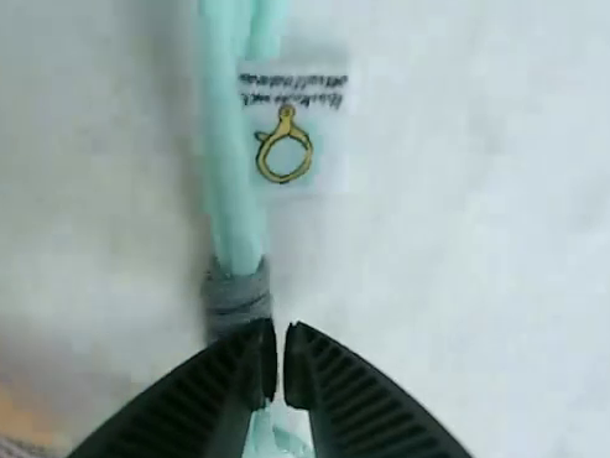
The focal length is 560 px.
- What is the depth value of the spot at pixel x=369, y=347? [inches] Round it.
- about 6 in
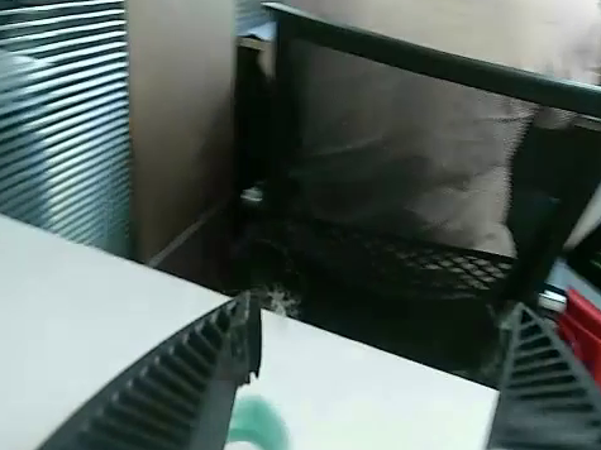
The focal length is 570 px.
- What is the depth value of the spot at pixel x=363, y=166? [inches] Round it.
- about 30 in
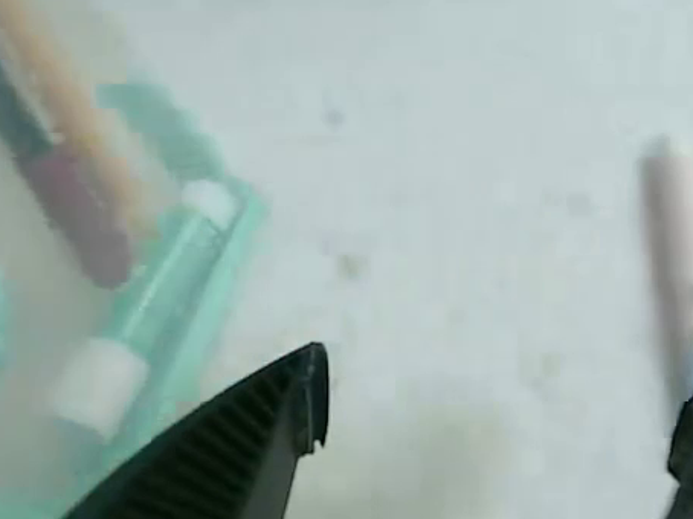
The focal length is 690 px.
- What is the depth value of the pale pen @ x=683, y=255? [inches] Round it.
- about 8 in
